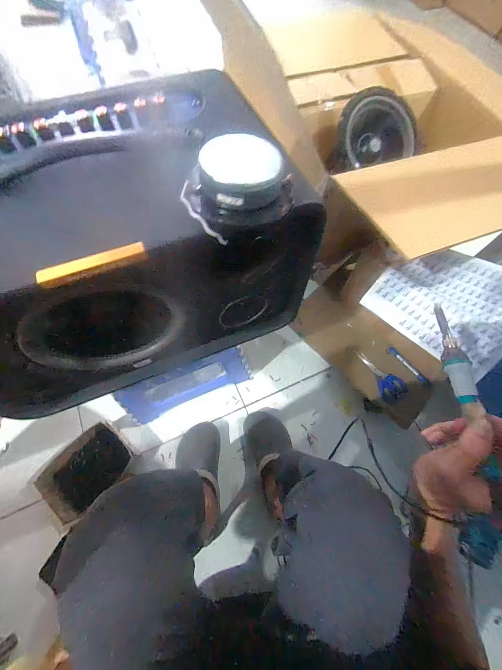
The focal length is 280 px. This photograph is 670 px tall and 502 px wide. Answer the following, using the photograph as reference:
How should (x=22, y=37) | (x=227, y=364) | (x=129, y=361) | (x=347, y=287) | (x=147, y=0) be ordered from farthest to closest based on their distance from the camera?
(x=22, y=37)
(x=147, y=0)
(x=347, y=287)
(x=227, y=364)
(x=129, y=361)

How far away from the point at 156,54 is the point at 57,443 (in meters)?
1.591

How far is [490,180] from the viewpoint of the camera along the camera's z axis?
54.2 cm

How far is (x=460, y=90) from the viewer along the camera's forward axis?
0.632 meters

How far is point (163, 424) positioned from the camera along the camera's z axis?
0.754 meters

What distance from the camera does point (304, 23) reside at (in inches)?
39.58

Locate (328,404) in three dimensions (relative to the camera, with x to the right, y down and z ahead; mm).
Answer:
(205, 183, 730)

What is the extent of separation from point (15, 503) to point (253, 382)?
2.284 ft

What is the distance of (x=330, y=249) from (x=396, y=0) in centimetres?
201.4

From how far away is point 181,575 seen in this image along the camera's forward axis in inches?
22.67

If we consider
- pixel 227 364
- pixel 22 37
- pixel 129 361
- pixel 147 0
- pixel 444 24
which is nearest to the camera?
pixel 129 361

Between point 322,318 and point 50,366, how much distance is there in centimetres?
60.9

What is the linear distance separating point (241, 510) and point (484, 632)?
0.577 m

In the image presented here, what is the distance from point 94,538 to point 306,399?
21.77 inches

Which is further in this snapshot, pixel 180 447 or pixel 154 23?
pixel 154 23

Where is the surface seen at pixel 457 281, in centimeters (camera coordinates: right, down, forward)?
(43.9, -11.3, 58.7)

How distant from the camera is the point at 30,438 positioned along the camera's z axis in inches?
29.15

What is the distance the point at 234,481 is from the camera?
671 mm

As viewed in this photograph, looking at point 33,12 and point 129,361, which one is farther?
point 33,12

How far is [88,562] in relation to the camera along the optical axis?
533 mm

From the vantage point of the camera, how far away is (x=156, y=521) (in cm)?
60.6

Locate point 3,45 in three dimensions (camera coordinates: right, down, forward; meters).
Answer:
(-1.193, -1.396, 1.329)

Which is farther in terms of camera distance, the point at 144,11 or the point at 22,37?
the point at 22,37
